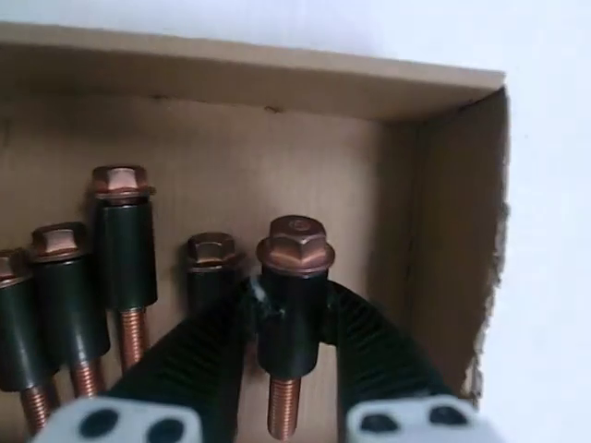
[request] Measured from the camera, is the box seen at <259, 82> farther than the point at <235, 153>? (Y/N)
[reply] N.
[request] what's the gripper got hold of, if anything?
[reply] a copper-coloured bolt with a black sleeve
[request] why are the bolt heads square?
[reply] They aren't square, the bolt heads are hexagonal.
[request] is the black sleeve seen at <289, 331> more distant from the lens than the point at <283, 198>
(Y/N)
[reply] N.
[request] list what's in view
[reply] Five copper-coloured hex bolts with black sleeves, an open cardboard box, a white surface around it, and the gripper's black fingers.
[request] Which is the more faraway one, the bolt seen at <295, 244> or the point at <151, 250>? Answer in a sentence.
[reply] Of the bolt seen at <295, 244> and the point at <151, 250>, the one farther from the camera is the point at <151, 250>.
